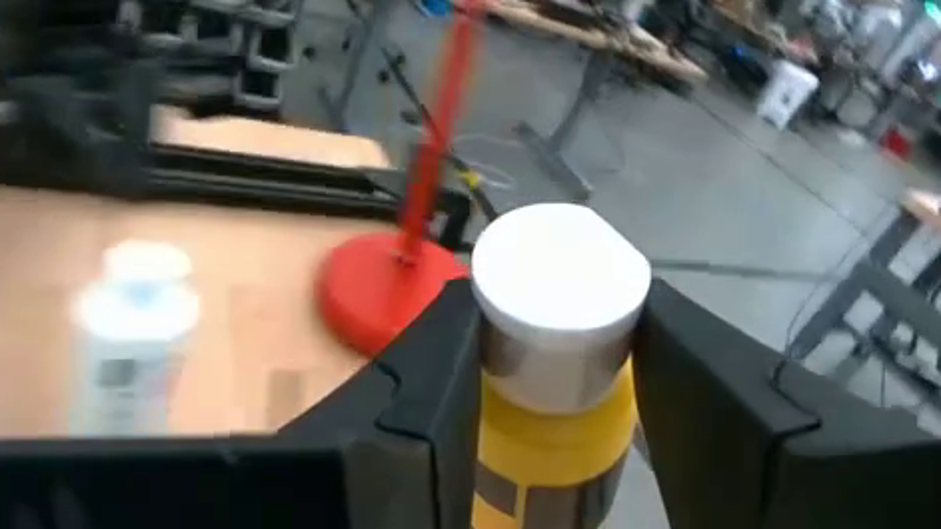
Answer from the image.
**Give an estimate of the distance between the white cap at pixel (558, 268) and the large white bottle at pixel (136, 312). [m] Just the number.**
0.286

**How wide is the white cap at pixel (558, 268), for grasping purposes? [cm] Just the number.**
2.6

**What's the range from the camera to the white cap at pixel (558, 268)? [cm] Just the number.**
9.5

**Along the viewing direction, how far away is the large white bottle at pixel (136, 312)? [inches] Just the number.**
12.3

